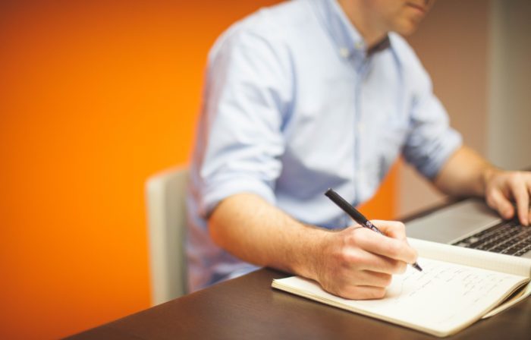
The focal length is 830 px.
The black pen has a width of 1 centimeter.
From the look of it, the black pen is 76 centimeters from the camera.
A string stretched from the black pen @ [357, 215] to the notebook page @ [425, 297] would measure 9 centimeters.
Along its longest axis, the notebook page @ [425, 297] measures 22 centimeters.
The camera sees the notebook page @ [425, 297] at a depth of 73 centimeters.
